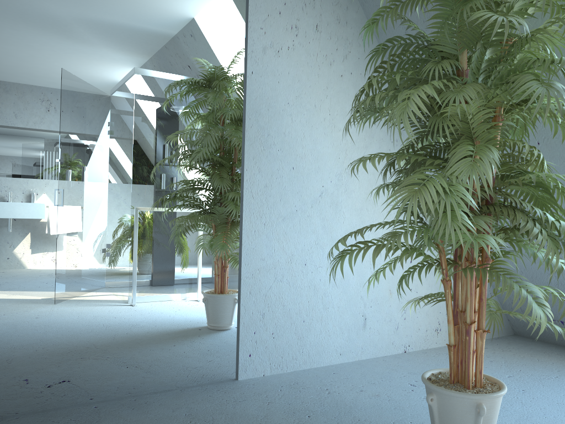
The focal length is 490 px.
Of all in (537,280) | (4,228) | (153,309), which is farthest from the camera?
(537,280)

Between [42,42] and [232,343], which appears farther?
[232,343]

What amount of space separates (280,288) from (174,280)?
570mm

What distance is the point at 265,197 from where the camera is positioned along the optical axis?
251 cm

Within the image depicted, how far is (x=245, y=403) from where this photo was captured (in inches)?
84.5

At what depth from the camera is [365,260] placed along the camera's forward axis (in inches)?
112

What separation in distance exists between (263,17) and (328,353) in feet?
5.99

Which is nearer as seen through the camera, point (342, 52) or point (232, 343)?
point (232, 343)

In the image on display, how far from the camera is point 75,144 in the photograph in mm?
2054

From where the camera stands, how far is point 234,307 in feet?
8.01

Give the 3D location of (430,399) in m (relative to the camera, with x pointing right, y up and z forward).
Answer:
(0.51, -0.65, 1.69)

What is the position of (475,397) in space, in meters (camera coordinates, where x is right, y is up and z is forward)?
(0.63, -0.60, 1.59)

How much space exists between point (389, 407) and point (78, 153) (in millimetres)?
1728

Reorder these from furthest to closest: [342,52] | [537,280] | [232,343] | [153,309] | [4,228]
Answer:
[537,280] → [342,52] → [232,343] → [153,309] → [4,228]

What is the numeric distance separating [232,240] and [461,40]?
1.37 metres

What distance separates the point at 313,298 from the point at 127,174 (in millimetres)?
1177

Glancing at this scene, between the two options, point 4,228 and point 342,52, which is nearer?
point 4,228

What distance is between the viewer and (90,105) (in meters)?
2.08

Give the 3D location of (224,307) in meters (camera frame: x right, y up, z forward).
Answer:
(-0.28, -0.47, 2.41)

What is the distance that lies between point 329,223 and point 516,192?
1121mm

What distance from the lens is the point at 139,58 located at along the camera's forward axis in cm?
219

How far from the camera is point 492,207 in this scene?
63.9 inches

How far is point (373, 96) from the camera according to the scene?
163cm
